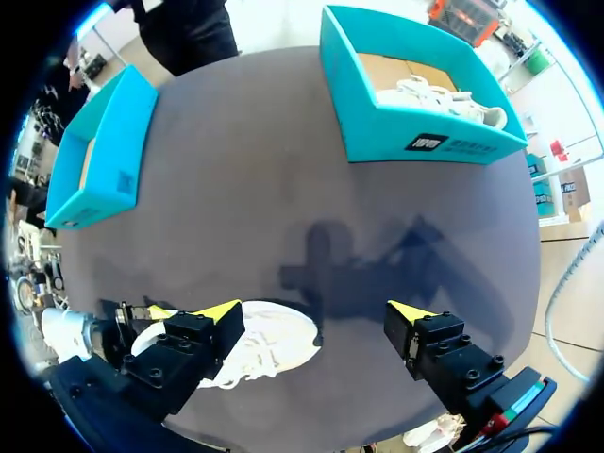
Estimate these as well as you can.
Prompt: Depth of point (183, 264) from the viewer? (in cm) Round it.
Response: 27 cm

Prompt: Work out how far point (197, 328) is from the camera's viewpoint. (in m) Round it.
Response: 0.06 m

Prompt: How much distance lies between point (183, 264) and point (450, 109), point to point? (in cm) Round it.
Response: 49 cm

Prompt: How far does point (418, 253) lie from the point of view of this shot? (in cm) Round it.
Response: 29 cm

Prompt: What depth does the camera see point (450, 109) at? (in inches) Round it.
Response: 8 in

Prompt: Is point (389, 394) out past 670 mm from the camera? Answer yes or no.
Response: no

